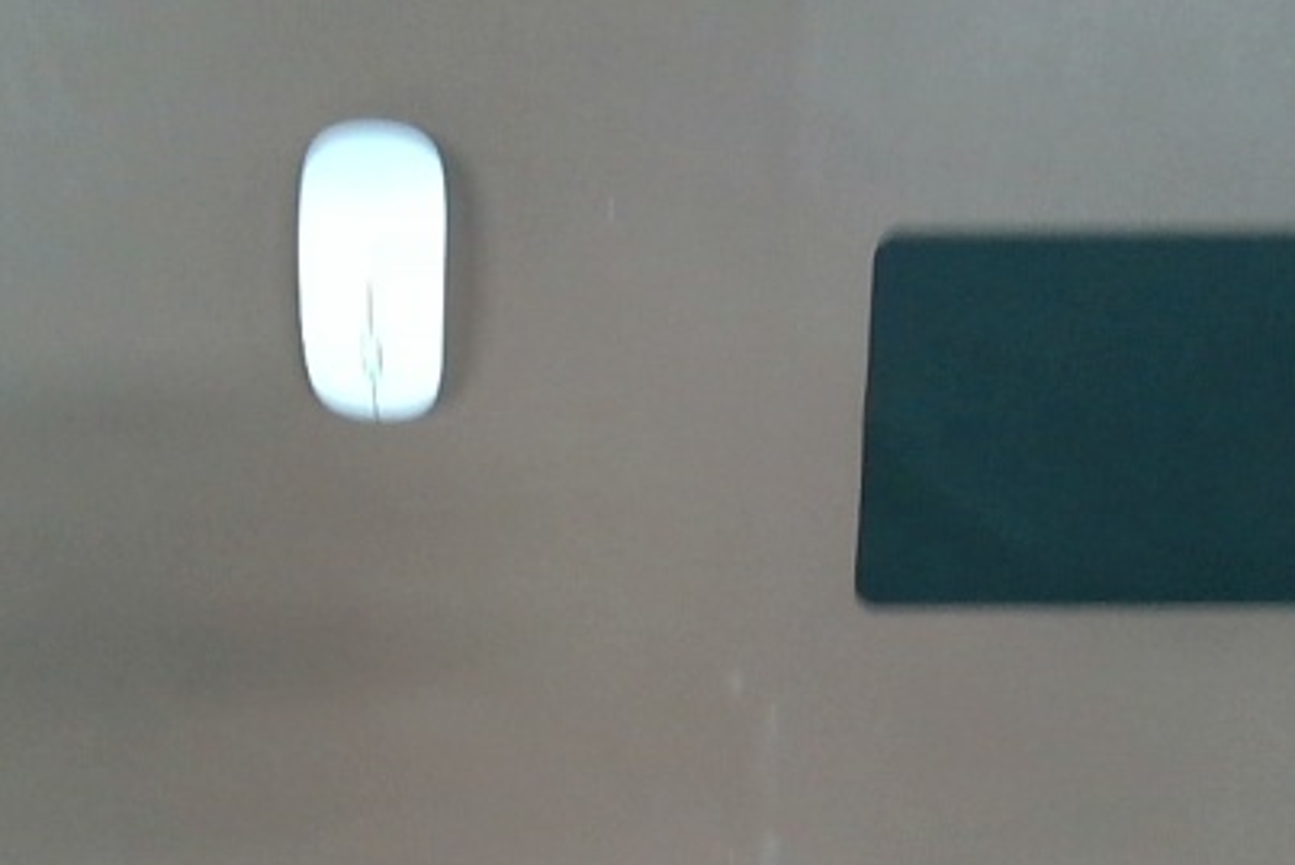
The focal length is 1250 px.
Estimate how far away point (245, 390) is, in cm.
52.8
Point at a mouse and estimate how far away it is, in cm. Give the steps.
Position in the image: (371, 268)
Endpoints: (372, 120), (372, 419)
Size in pixels = 419 − 120 = 299 px
True size ≈ 11.9 cm
Depth = focal length × true size ÷ size in pixels = 1250 × 11.9 ÷ 299 = 49.7 cm
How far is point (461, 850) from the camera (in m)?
0.596
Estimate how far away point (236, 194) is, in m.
0.503
